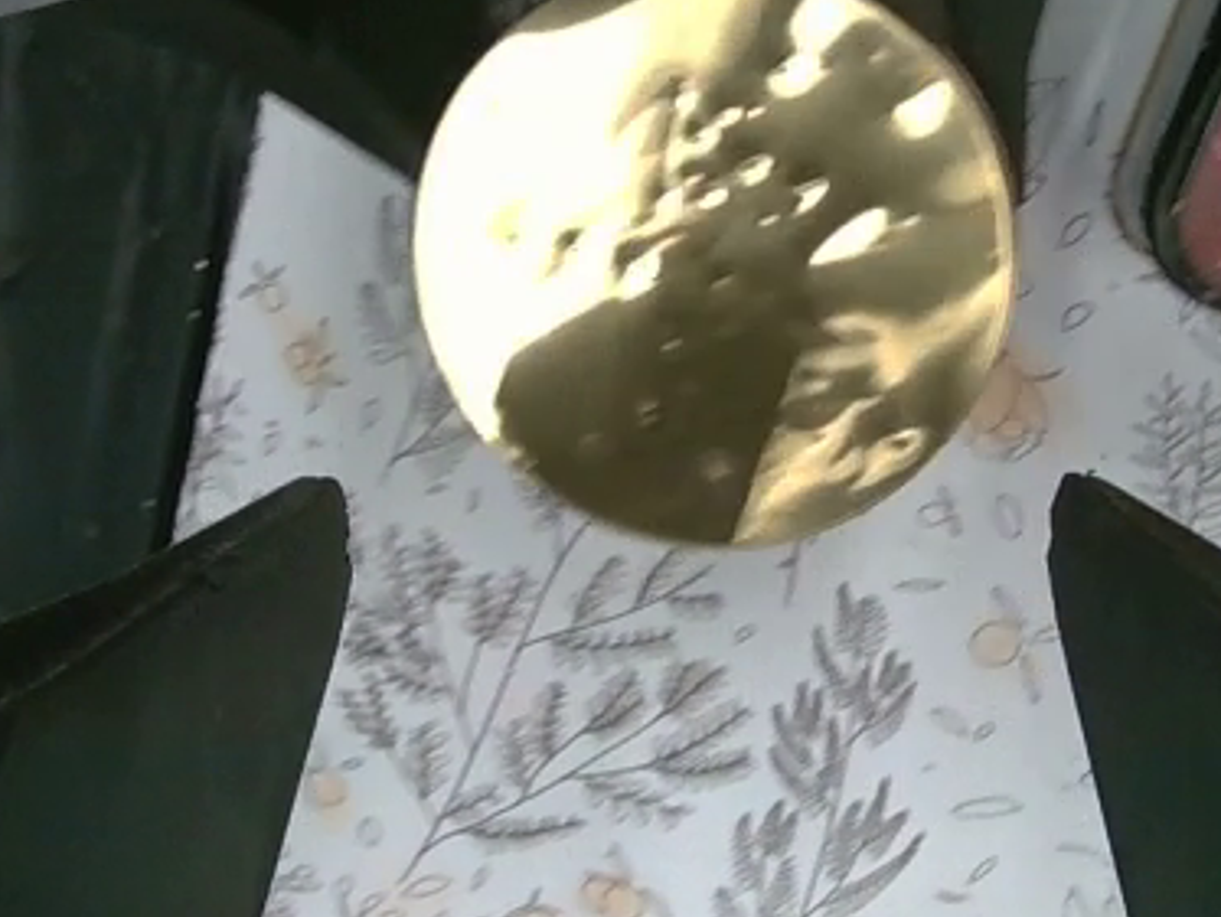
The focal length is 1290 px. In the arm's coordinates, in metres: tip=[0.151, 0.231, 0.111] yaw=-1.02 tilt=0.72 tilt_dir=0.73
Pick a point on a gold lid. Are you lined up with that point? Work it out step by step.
Gold lid: at (713, 246)
Spot straight below the gripper: (730, 452)
Error right in the picture ≈ -0.002 m
Error up in the picture ≈ 0.028 m
Picture right, in the arm's axes = (cos(yaw), sin(yaw)) = (cos(-1.02), sin(-1.02)) = (0.523, -0.852)
Picture up, in the arm's axes = (-sin(yaw), cos(yaw)) = (0.852, 0.523)
Move = error right × picture right + error up × picture up = -0.002 × (0.523, -0.852) + 0.028 × (0.852, 0.523) = (0.023, 0.016) m
Target = tip + move = (0.151, 0.231) + (0.023, 0.016) = (0.174, 0.247) m
Length of the move = √(0.023² + 0.016²) = 0.028 m
Lined up (within 0.02 m)? 0.028 ≥ 0.02, so no
